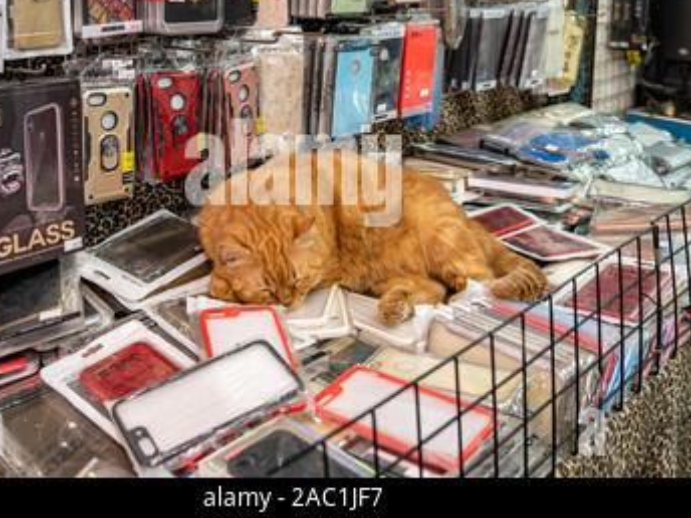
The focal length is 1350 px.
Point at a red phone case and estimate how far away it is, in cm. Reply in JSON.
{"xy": [127, 372], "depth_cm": 141.1}
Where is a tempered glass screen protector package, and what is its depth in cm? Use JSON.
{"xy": [21, 173], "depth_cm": 146.0}
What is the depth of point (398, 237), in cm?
165.6
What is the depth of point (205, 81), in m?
1.700
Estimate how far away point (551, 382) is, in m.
1.357
